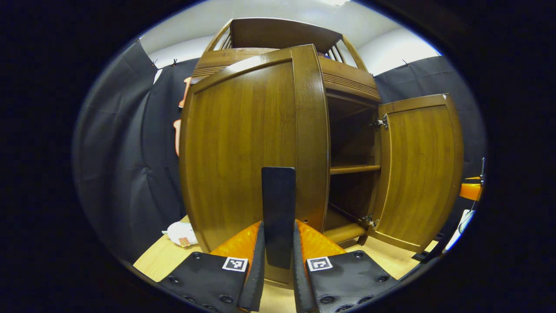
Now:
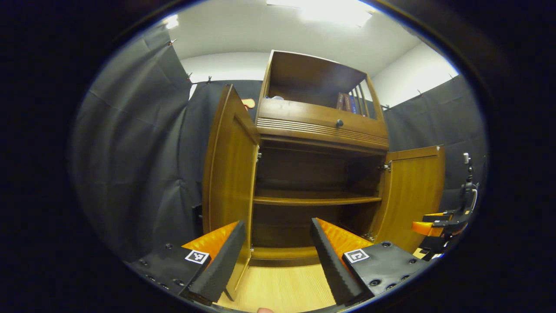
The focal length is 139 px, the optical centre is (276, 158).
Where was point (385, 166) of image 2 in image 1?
[380, 121]
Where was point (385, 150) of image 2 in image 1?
[376, 101]
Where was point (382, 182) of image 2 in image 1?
[378, 144]
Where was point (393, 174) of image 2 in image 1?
[392, 132]
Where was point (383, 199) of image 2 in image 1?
[383, 167]
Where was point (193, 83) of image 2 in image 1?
[158, 69]
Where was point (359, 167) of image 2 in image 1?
[345, 130]
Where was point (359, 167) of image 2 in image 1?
[344, 130]
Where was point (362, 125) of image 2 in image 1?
[340, 71]
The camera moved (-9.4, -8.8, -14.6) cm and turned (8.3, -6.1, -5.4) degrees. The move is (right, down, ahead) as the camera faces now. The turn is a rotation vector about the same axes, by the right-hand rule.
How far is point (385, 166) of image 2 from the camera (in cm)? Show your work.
Same point in image 1: (380, 121)
Lens distortion: too large to triangulate
Depth by eye ≈ 46.1 cm
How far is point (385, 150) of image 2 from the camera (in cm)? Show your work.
Same point in image 1: (376, 101)
Lens distortion: too large to triangulate
Depth by eye ≈ 47.2 cm
